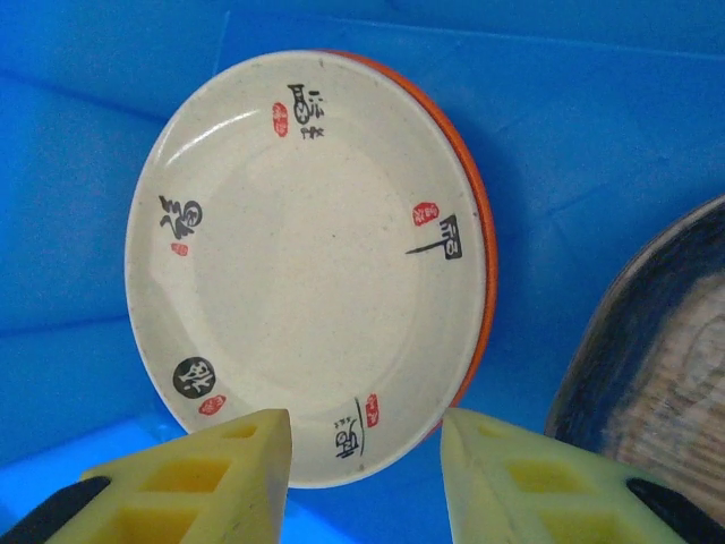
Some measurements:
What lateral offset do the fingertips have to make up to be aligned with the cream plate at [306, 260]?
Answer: Left: 0.023 meters
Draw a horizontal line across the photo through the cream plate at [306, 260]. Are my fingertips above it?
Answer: No
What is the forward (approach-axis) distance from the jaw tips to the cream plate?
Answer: 0.086 meters
